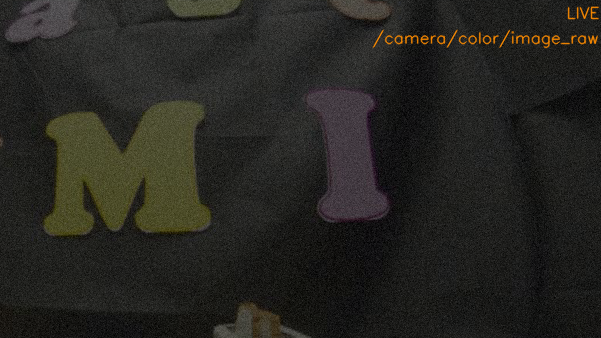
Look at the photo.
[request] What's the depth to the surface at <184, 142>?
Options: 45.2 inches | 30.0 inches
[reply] 30.0 inches
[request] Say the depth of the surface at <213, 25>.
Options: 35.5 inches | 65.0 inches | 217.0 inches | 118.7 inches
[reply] 35.5 inches
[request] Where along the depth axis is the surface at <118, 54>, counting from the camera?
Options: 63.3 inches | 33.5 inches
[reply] 33.5 inches
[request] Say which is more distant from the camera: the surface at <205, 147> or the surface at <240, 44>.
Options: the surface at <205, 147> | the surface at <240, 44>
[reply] the surface at <240, 44>
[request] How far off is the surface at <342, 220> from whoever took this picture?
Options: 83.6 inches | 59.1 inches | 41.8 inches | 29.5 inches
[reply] 29.5 inches
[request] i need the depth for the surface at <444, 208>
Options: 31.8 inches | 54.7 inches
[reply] 31.8 inches
